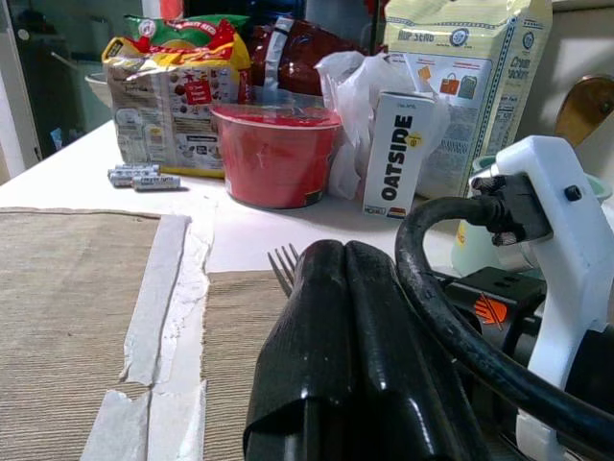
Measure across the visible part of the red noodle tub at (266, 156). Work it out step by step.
Actual size ≈ 10.4 cm
Edge pixels: (222, 155), (328, 159)
Apparent size = √((328 − 222)² + (159 − 155)²) = 106 px
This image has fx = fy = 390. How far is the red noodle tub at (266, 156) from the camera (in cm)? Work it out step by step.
Distance from the camera = focal length × actual size / apparent size = 390 × 10.4 / 106 = 38.3 cm
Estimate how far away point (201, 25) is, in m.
0.49
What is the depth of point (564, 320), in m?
0.12
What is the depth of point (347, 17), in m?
0.49
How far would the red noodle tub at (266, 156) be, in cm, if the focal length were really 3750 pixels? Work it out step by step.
Distance from the camera = focal length × actual size / apparent size = 3750 × 10.4 / 106 = 367.9 cm
